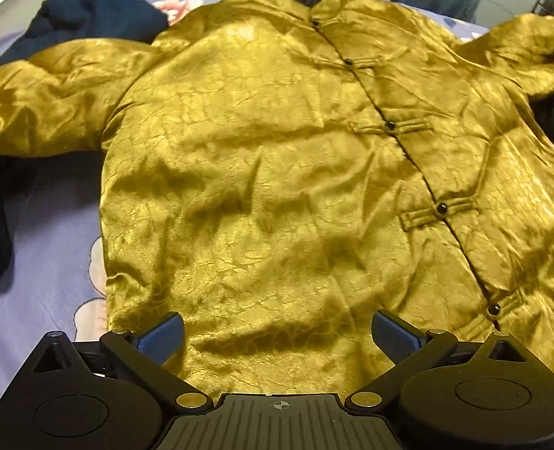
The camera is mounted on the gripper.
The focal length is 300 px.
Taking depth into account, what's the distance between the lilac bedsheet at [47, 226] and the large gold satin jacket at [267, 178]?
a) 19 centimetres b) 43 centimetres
a
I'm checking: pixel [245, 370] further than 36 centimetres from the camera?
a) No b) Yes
a
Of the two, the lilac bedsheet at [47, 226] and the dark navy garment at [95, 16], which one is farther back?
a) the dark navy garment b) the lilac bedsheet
a
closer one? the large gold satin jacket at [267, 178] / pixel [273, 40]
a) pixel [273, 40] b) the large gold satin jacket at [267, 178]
b
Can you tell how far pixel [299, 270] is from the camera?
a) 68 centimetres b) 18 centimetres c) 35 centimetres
b
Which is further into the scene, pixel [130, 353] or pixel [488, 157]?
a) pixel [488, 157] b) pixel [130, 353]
a
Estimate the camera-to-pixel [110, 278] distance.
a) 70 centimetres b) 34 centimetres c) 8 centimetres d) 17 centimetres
d
